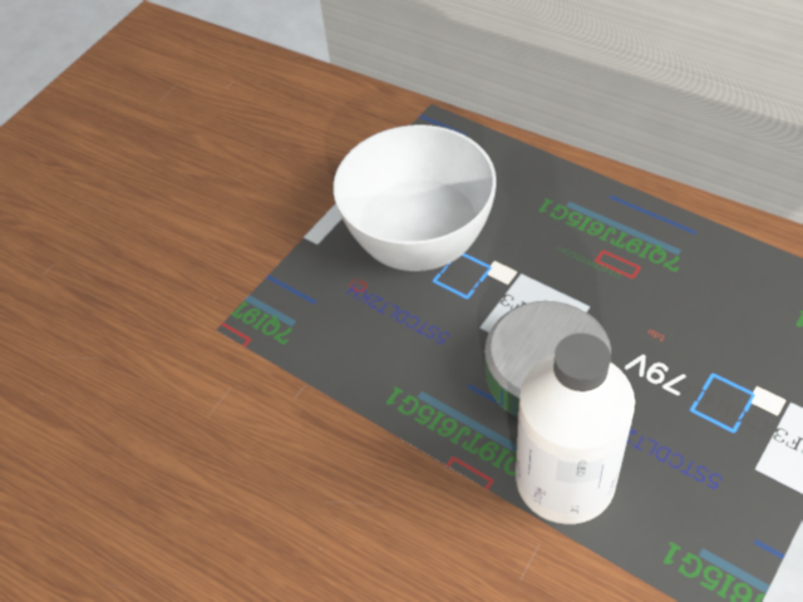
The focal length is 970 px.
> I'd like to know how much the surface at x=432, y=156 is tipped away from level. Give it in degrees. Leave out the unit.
73
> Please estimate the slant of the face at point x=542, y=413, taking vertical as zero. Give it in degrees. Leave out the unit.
34
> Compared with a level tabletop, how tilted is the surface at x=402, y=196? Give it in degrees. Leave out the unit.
0
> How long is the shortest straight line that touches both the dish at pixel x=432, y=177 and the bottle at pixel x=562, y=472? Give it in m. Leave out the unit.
0.152
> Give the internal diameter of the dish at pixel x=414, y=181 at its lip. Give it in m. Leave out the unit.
0.119
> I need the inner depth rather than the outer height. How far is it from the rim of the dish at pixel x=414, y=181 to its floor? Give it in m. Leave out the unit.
0.047
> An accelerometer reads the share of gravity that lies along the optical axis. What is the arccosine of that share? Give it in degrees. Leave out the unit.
37
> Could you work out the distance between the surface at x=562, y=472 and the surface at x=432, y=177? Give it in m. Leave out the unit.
0.319
